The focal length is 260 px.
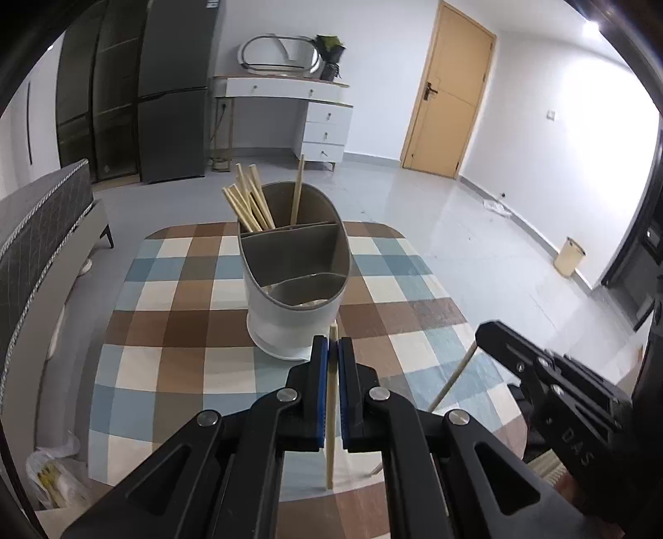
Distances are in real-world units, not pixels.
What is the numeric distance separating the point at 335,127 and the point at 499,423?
6.257ft

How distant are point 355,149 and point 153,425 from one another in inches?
100.54

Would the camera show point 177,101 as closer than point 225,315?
No

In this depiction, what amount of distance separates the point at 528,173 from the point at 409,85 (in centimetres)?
149.3

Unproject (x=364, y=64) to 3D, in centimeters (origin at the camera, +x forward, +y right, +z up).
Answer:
(162.3, 29.4, 190.5)

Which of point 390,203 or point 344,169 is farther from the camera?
point 344,169

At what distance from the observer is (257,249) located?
24.2cm

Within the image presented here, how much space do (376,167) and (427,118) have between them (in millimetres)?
843

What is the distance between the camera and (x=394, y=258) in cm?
50.8

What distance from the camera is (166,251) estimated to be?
403mm

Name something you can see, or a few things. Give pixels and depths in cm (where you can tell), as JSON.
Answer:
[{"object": "chopstick", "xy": [330, 415]}, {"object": "checked tablecloth", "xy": [174, 353], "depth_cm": 27.1}, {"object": "holder", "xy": [295, 274]}]

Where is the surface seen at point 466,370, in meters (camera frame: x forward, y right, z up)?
(0.329, 0.205, -0.132)

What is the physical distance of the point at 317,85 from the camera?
133.8cm

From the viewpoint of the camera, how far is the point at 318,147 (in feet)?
5.60

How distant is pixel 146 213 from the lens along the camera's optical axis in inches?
43.19

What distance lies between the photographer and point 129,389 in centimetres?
21.6

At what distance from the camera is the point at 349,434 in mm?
67
